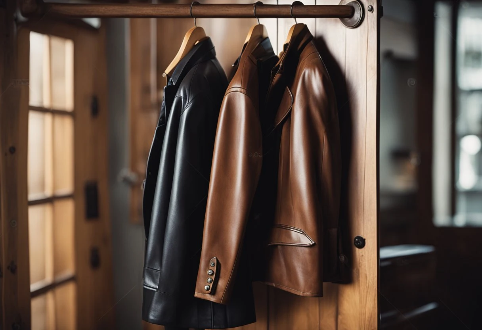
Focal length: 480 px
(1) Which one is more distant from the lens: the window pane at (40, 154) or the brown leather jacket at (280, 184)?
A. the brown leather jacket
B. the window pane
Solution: B
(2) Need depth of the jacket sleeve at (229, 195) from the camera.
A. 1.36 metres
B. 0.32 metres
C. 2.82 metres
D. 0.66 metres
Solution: A
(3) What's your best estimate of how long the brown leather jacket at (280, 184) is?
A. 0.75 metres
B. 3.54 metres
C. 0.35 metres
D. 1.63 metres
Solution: A
